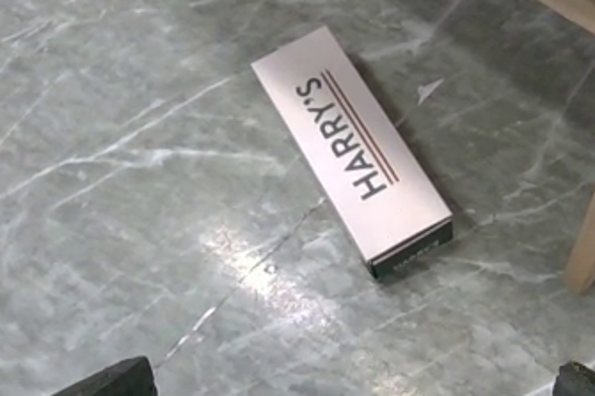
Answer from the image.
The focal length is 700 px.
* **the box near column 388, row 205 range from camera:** 408 millimeters
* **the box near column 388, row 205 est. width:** 55 millimeters
